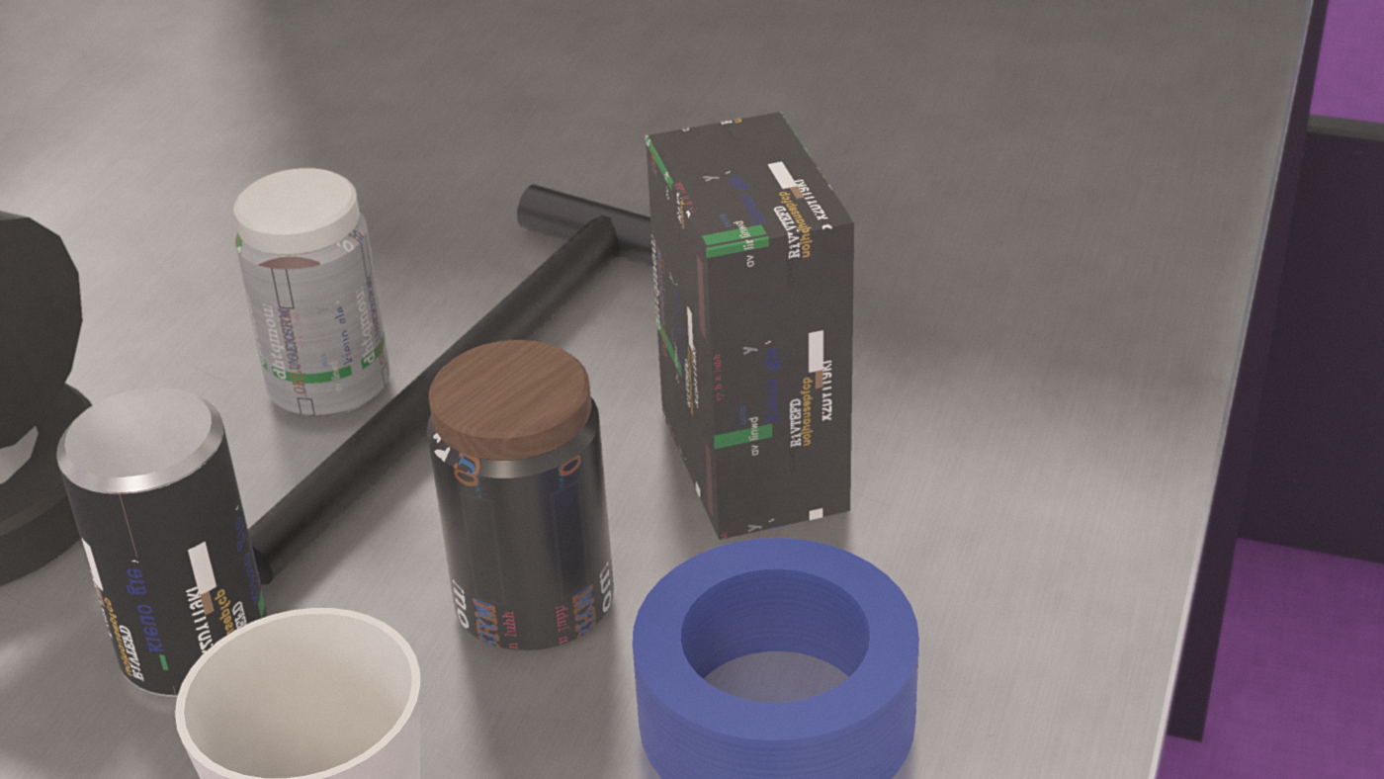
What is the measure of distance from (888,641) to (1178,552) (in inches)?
7.03

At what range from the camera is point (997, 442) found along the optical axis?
0.963m

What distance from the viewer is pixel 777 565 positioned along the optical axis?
82.8cm

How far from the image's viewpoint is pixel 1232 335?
102.4 centimetres

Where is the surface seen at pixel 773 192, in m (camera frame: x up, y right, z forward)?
(0.084, 0.035, 0.849)

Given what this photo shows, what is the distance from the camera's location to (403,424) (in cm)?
95.6

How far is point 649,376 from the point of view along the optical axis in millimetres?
1016

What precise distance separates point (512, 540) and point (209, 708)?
15.0cm

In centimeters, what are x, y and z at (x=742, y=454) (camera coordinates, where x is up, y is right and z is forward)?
(-2.9, 2.3, 88.6)

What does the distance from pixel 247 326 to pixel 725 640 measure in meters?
0.365

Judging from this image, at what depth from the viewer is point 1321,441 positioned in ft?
6.619

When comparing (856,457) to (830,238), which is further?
(856,457)

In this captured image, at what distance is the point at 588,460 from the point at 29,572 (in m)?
0.283

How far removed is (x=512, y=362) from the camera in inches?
32.40

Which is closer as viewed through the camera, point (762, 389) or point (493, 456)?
point (493, 456)

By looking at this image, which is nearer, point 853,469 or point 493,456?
point 493,456

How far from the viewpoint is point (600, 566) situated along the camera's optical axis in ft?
2.793

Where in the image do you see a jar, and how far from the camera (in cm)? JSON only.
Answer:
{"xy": [311, 292], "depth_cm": 94.7}
